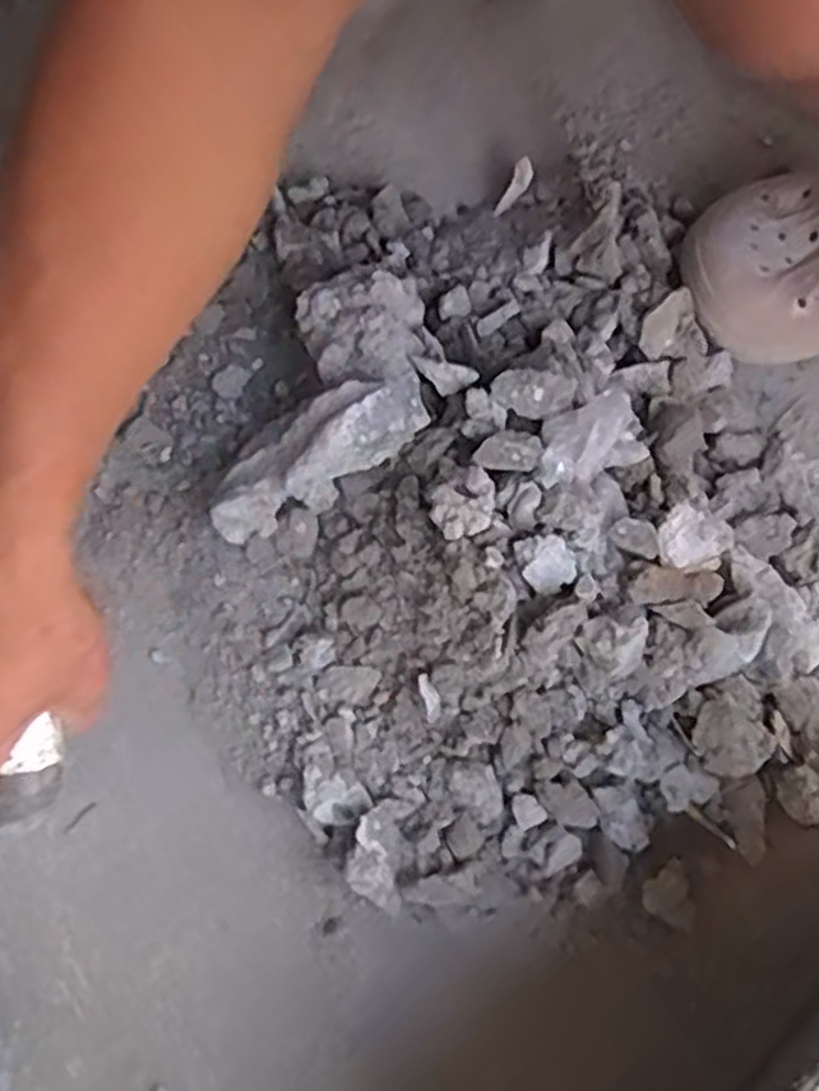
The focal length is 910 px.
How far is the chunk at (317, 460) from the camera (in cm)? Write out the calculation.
Endpoints: (211, 519), (419, 393)
True size ≈ 13.2 cm
Size in the image = √((419 − 211)² + (519 − 393)²) = 243 px
Distance = focal length × true size ÷ size in the image = 910 × 13.2 ÷ 243 = 49.4 cm
